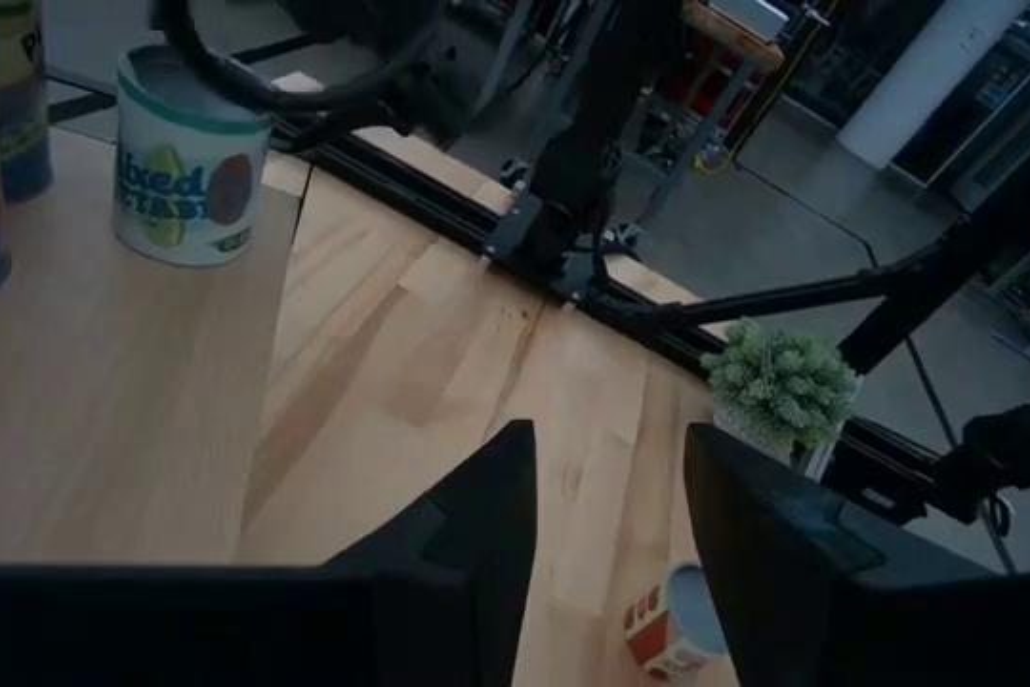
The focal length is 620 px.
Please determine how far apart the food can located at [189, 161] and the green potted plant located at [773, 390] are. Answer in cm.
about 52cm
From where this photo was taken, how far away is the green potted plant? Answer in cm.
about 61cm
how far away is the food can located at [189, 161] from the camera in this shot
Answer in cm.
about 28cm
